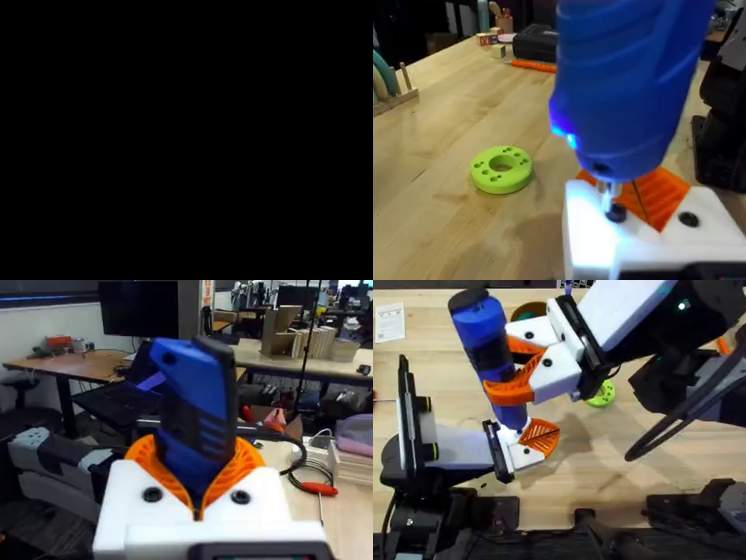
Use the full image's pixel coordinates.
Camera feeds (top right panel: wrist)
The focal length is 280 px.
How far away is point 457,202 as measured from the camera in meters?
0.36

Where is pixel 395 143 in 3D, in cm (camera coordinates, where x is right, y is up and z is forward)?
(-26.9, -0.6, 45.8)

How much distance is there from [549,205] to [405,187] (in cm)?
19.8

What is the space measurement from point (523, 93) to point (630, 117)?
0.54 meters

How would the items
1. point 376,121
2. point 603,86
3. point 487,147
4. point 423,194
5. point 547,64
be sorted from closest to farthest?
point 603,86 < point 423,194 < point 487,147 < point 376,121 < point 547,64

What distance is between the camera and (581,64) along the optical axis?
0.11 meters

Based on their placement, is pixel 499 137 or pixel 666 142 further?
pixel 499 137

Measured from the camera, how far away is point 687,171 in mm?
442

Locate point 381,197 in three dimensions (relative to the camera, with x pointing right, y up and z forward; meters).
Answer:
(-0.231, -0.075, 0.362)

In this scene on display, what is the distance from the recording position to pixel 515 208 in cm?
36.0

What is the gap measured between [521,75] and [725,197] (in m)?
0.52

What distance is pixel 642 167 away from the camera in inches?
5.05

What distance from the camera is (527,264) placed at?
300 mm

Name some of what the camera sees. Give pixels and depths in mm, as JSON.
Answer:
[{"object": "green disc", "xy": [501, 169], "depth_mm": 414}]

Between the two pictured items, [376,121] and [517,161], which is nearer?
[517,161]

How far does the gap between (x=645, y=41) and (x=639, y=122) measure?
0.03 m

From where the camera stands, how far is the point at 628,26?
0.10 meters

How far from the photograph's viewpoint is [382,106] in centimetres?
53.1
